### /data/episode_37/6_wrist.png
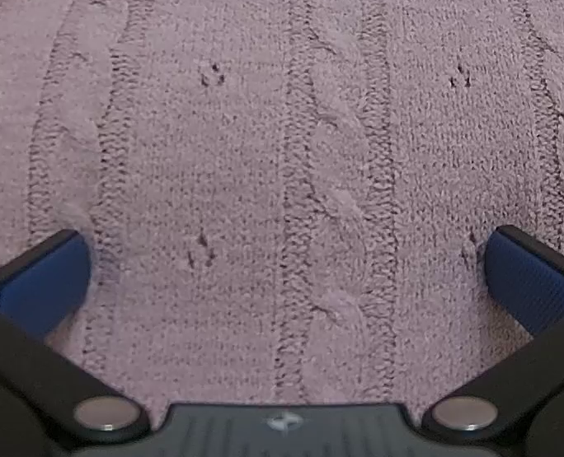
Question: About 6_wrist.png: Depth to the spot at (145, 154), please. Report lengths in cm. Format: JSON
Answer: {"result_cm": 15.7}

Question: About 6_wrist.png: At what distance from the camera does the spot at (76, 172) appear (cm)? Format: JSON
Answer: {"result_cm": 15.6}

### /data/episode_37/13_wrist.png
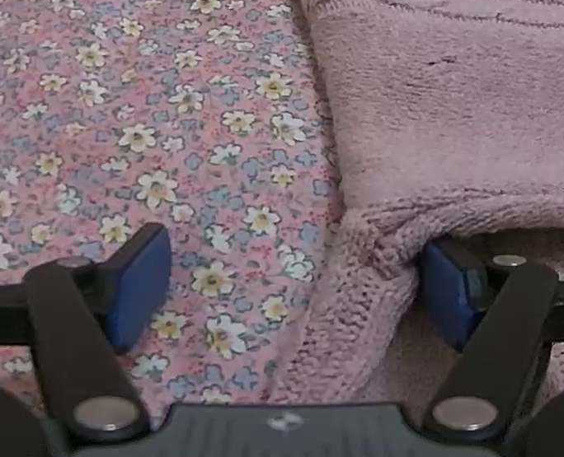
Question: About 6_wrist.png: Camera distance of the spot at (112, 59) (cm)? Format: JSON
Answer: {"result_cm": 16.9}

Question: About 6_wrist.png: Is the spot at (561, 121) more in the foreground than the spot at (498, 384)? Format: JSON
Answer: {"result": false}

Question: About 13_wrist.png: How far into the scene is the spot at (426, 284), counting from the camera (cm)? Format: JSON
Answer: {"result_cm": 13.2}

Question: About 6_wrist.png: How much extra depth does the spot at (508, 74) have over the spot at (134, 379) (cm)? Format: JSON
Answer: {"result_cm": 2.6}

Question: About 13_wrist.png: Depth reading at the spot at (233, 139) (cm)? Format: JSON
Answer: {"result_cm": 18.4}

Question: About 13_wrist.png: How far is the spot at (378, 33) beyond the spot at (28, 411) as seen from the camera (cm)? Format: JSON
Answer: {"result_cm": 12.0}

